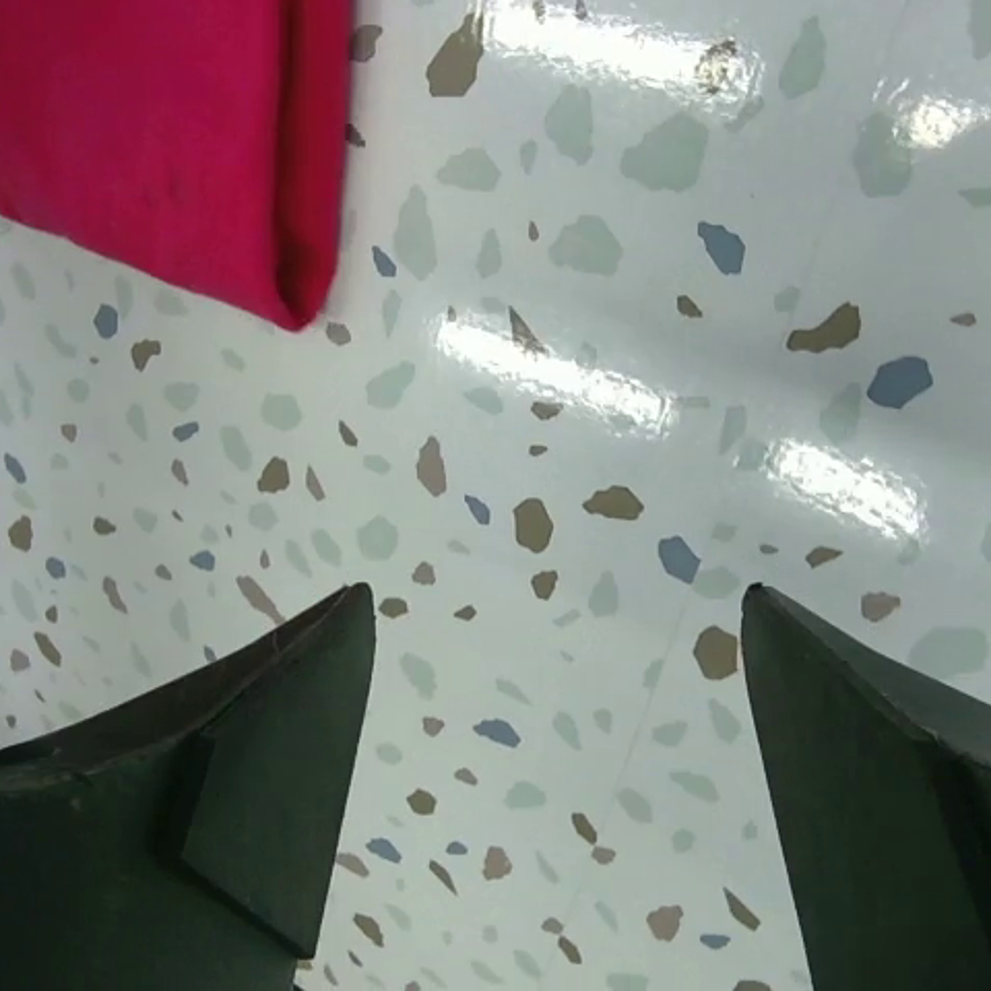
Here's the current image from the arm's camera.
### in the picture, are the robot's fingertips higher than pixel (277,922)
yes

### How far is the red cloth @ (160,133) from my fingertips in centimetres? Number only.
21.4

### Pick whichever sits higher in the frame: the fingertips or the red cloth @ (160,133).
the red cloth @ (160,133)

